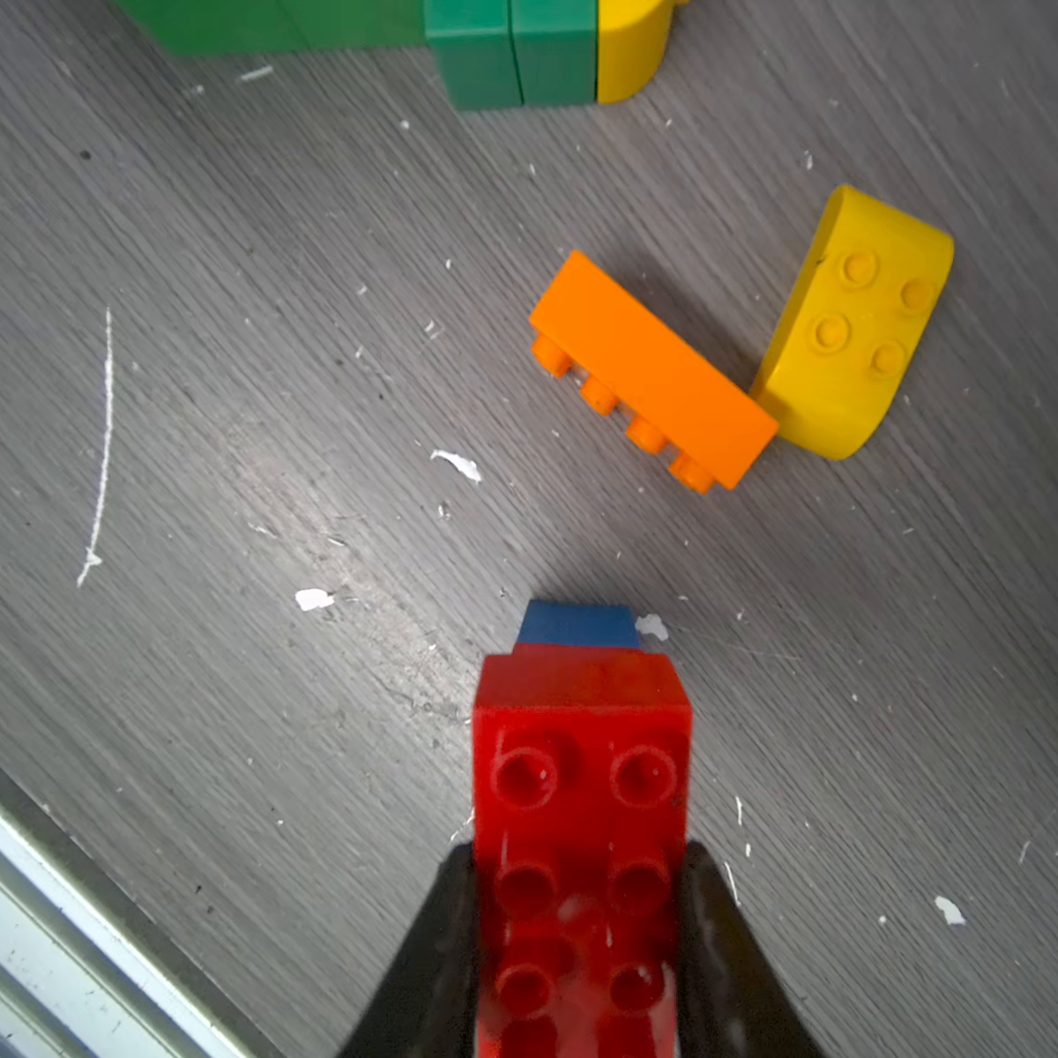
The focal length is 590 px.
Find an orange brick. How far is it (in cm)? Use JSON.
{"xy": [599, 332], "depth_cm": 13.9}
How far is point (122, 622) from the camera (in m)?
0.183
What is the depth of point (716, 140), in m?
0.162
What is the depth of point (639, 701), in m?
0.083
